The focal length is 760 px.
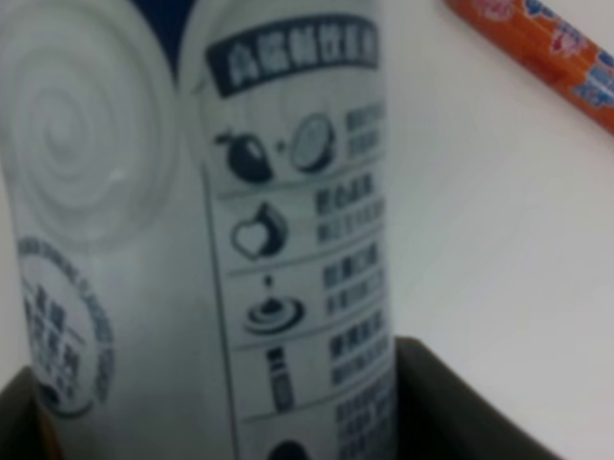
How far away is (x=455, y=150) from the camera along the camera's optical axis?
38.6 centimetres

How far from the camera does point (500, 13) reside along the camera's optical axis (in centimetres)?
33.6

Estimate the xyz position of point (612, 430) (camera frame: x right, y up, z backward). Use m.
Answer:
(0.141, -0.093, -0.364)

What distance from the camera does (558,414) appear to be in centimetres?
36.3

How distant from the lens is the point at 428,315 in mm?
366

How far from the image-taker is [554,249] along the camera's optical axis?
1.260ft

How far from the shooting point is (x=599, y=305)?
379 mm

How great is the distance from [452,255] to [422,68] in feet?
0.299

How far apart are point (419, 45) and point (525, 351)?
0.501ft

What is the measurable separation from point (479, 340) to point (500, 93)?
0.404 feet

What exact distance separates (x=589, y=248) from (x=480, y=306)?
6.5 centimetres

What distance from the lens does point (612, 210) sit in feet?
1.290

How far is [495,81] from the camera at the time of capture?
0.385 metres

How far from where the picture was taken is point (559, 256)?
0.383 m

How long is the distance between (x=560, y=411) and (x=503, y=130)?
138 millimetres

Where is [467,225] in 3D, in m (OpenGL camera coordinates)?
(0.078, 0.002, -0.381)

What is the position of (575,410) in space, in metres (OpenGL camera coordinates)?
(0.124, -0.084, -0.364)

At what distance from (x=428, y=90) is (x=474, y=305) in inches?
4.18
